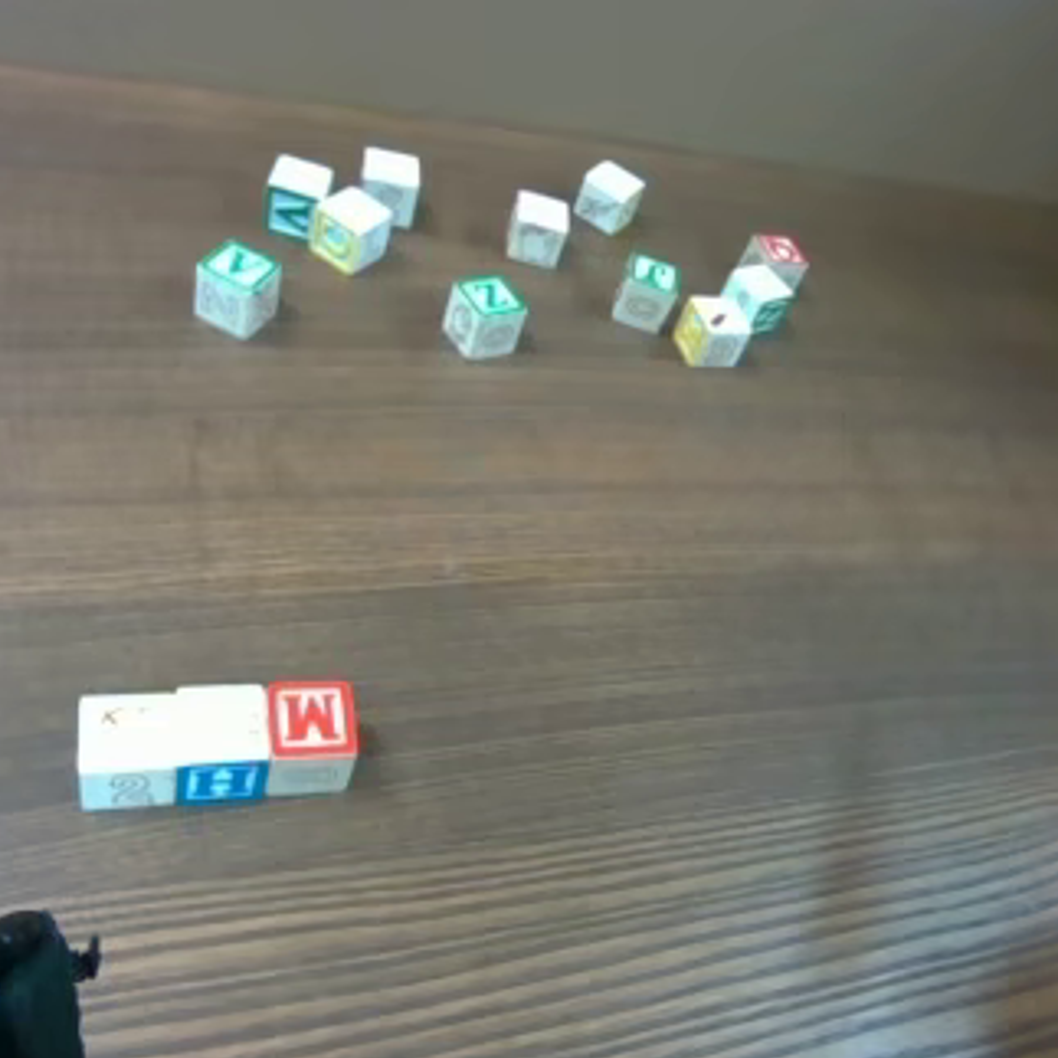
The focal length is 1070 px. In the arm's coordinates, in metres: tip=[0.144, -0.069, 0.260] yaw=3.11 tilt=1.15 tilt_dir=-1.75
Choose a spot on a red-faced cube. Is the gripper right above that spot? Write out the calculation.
Red-faced cube: at (309, 705)
Where the gripper would land: below the picture
Gap right in the picture ≈ -0.026 m
Gap up in the picture ≈ 0.173 m
Picture right, in the arm's axes = (cos(yaw), sin(yaw)) = (cos(3.11), sin(3.11)) = (-1.000, 0.032)
Picture up, in the arm's axes = (-sin(yaw), cos(yaw)) = (-0.032, -1.000)
Move = gap right × picture right + gap up × picture up = -0.026 × (-1.000, 0.032) + 0.173 × (-0.032, -1.000) = (0.020, -0.174) m
Goal = tip + move = (0.144, -0.069) + (0.020, -0.174) = (0.164, -0.243) m
Distance to move = √(0.020² + (-0.174)²) = 0.175 m
Lined up (within 0.02 m)? 0.175 ≥ 0.02, so no
